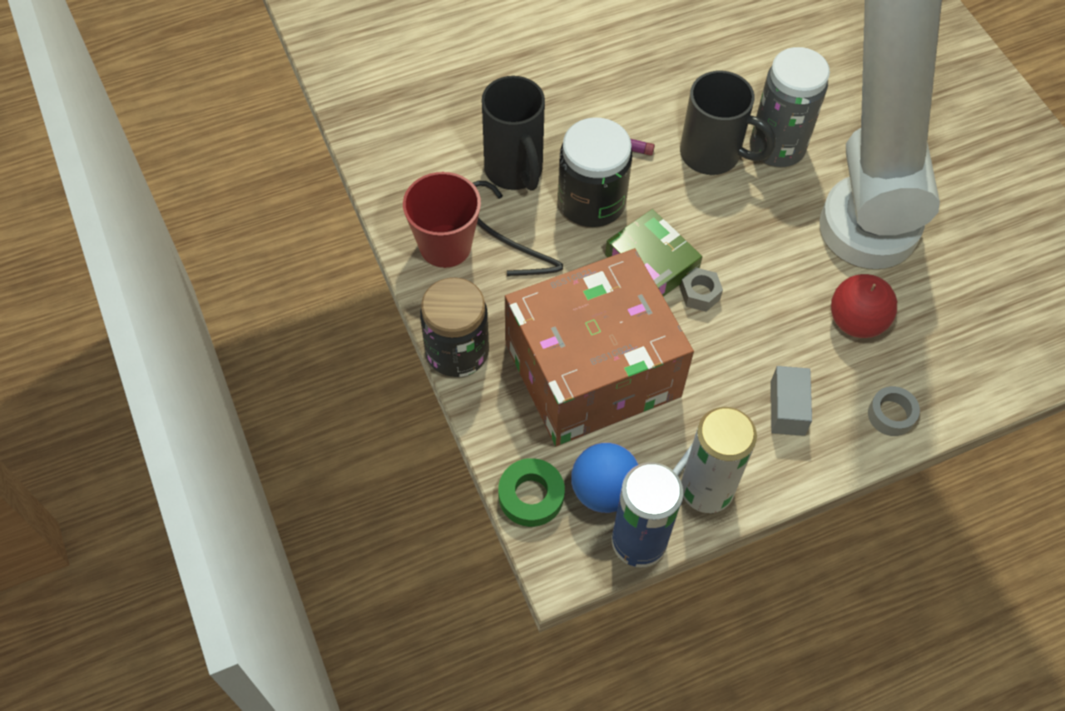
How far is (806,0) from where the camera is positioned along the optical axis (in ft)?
4.894

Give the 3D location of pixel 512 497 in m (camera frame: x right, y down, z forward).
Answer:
(-0.020, 0.137, 1.144)

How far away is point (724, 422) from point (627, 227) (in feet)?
1.012

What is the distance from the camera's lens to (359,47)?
4.740ft

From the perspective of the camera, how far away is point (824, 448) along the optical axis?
1.194 meters

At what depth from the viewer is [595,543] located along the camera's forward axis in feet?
3.750

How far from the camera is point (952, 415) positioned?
1.214m

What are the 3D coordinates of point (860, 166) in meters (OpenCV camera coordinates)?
(0.338, -0.195, 1.223)

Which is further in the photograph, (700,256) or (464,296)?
(700,256)

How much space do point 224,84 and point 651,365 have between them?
1.699m

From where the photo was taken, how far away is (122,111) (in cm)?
248.5

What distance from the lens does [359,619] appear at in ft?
6.469

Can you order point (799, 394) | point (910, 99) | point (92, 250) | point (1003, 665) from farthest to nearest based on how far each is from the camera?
point (1003, 665) > point (799, 394) > point (910, 99) > point (92, 250)

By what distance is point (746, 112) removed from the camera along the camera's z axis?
127.9cm

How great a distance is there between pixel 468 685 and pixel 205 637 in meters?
1.145

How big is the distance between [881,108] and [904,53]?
0.079 metres

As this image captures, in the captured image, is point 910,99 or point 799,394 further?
point 799,394
